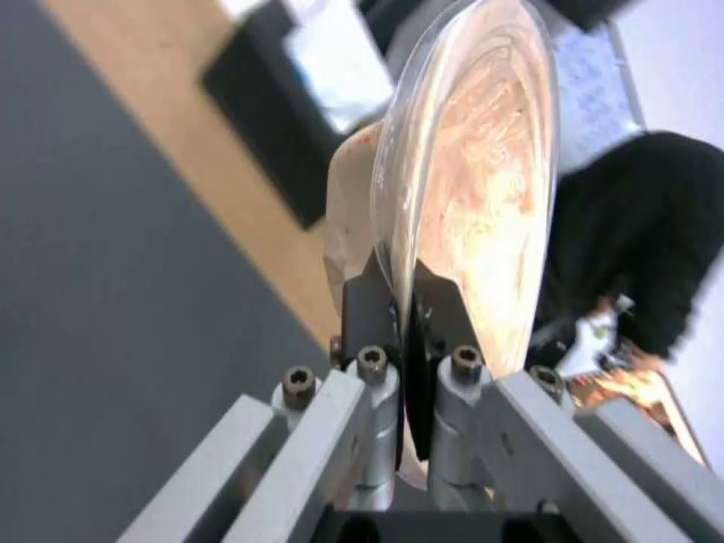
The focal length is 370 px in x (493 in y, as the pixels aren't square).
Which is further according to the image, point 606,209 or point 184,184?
point 606,209

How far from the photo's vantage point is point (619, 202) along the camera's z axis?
1.012 m

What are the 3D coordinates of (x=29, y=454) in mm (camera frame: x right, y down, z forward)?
(-195, 80, 214)

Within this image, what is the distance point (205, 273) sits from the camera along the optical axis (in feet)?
1.180

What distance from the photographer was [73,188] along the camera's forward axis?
283 mm

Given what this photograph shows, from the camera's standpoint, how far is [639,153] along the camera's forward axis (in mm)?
1000

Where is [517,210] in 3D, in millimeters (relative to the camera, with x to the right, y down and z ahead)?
(82, -25, 190)

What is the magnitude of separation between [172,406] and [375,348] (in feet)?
0.828

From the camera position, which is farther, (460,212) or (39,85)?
(39,85)

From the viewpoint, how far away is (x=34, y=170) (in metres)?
0.265

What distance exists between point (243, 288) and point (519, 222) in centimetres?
29.3

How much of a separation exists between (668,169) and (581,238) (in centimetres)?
23.6

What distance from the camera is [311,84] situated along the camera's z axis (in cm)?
46.8

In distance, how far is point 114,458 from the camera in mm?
247

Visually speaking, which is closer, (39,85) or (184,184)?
(39,85)

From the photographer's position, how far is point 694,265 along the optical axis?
909mm

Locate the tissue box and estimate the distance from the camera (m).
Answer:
(263, 143), 0.448 m
